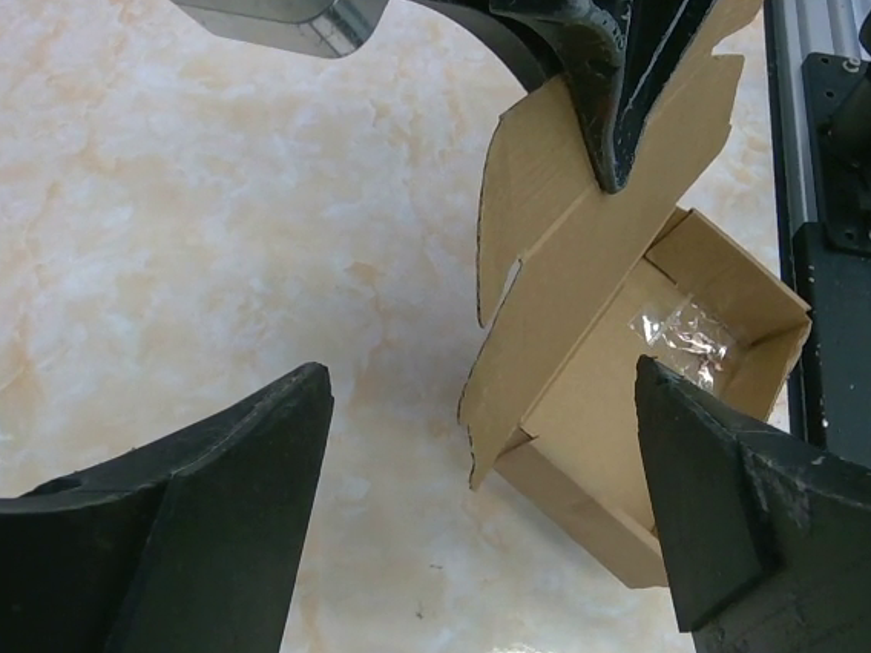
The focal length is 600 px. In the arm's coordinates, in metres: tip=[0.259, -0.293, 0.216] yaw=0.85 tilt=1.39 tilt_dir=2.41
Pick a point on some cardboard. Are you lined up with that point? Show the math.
Cardboard: pixel (545, 374)
Spot straight below the gripper: (475, 428)
Gap right in the picture ≈ 0.027 m
Gap up in the picture ≈ 0.033 m
Picture right, in the arm's axes = (cos(yaw), sin(yaw)) = (cos(0.85), sin(0.85)) = (0.660, 0.751)
Picture up, in the arm's axes = (-sin(yaw), cos(yaw)) = (-0.751, 0.660)
Move = gap right × picture right + gap up × picture up = 0.027 × (0.660, 0.751) + 0.033 × (-0.751, 0.660) = (-0.007, 0.042) m
Goal = tip + move = (0.259, -0.293) + (-0.007, 0.042) = (0.252, -0.251) m
Length of the move = √((-0.007)² + 0.042²) = 0.043 m
Lined up (within 0.02 m)? 0.043 ≥ 0.02, so no
